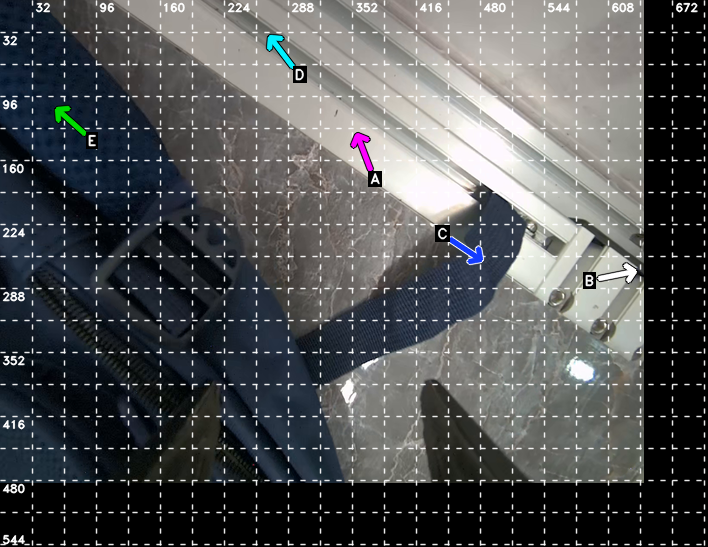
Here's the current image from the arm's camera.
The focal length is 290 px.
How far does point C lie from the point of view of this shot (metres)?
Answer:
0.128 meters
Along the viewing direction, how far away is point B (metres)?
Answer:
0.140 meters
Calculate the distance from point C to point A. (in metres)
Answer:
0.073 meters
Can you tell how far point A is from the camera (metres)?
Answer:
0.128 meters
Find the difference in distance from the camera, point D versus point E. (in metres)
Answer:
0.034 meters
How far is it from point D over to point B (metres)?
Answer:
0.193 meters
